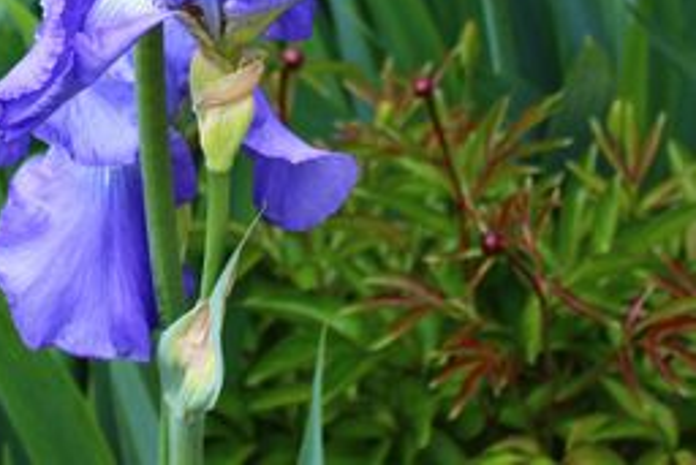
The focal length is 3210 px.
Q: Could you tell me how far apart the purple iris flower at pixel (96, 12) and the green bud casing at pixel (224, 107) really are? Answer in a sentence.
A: From the purple iris flower at pixel (96, 12) to the green bud casing at pixel (224, 107) it is 4.4 cm.
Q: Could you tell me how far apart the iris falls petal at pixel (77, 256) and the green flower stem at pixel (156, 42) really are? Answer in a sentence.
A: From the iris falls petal at pixel (77, 256) to the green flower stem at pixel (156, 42) it is 6.8 cm.
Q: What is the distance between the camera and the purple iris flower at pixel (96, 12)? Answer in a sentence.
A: The purple iris flower at pixel (96, 12) lies at roughly 83.4 cm from the camera.
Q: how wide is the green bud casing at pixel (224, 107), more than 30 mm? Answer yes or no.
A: No
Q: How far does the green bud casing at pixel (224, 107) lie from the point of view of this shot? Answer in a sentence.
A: The green bud casing at pixel (224, 107) is at a depth of 84.7 cm.
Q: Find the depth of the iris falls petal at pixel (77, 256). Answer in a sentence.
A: In camera coordinates, the iris falls petal at pixel (77, 256) has a depth of 87.5 cm.
